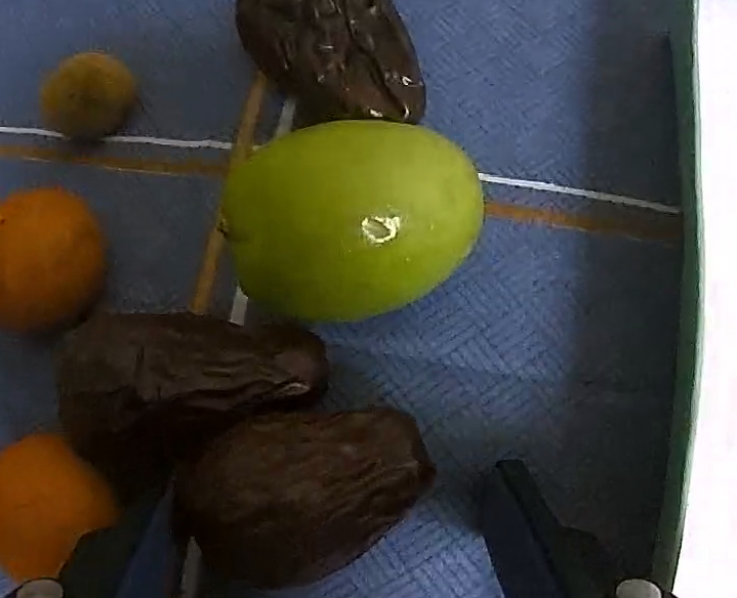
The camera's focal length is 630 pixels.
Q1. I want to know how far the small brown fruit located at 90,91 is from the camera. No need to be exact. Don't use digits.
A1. One hundred forty-eight millimetres

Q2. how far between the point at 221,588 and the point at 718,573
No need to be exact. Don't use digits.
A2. One hundred seven millimetres

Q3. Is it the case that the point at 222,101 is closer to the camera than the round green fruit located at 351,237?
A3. No

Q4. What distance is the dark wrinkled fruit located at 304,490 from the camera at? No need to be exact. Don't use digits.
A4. One hundred millimetres

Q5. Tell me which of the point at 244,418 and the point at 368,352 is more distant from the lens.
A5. The point at 368,352

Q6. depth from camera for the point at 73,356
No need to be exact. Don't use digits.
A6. One hundred twelve millimetres

